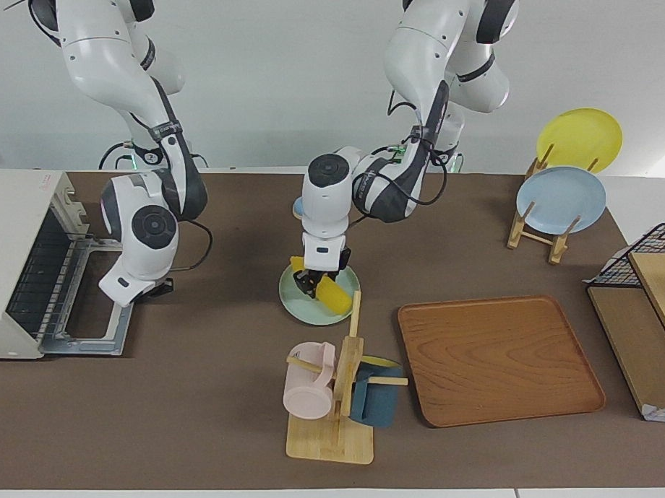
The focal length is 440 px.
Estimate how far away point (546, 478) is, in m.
0.800
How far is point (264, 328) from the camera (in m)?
0.966
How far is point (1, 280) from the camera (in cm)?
78.4
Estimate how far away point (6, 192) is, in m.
0.906
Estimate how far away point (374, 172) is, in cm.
76.4
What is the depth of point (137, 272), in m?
0.765
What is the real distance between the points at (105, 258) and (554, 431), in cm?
102.1
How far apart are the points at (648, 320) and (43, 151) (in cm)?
216.3
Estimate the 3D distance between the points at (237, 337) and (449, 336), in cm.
45.6
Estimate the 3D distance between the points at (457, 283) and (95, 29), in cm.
87.6
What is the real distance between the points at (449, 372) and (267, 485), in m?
0.419
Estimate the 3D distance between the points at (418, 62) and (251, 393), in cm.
68.1
